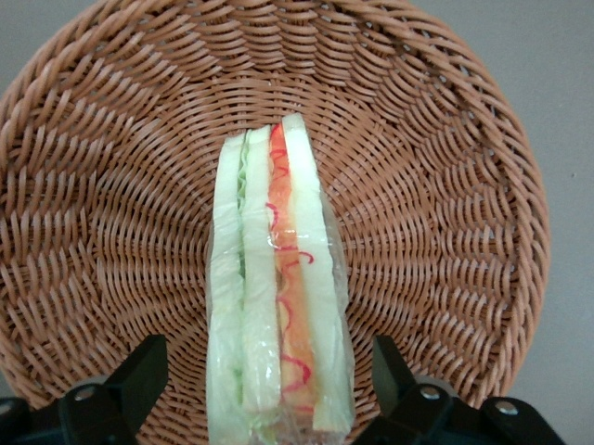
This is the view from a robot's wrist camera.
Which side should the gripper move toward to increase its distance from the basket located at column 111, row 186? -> Right
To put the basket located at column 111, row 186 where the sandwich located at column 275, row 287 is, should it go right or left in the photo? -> Right
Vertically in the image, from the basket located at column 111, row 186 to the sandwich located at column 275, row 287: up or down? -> Down
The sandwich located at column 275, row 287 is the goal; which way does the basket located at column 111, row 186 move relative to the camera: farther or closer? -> Closer
